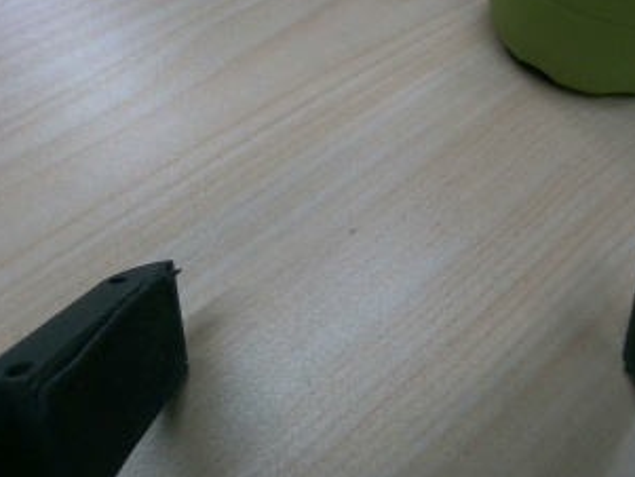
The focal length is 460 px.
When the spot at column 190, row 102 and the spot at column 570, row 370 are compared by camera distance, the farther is the spot at column 190, row 102.
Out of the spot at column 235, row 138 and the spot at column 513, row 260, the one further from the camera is the spot at column 235, row 138.
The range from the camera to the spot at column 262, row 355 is 99 mm.
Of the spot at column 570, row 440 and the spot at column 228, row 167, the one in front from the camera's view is the spot at column 570, row 440.
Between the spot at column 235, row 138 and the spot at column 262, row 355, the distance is 60 mm.
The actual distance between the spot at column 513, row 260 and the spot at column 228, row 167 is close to 75 mm.
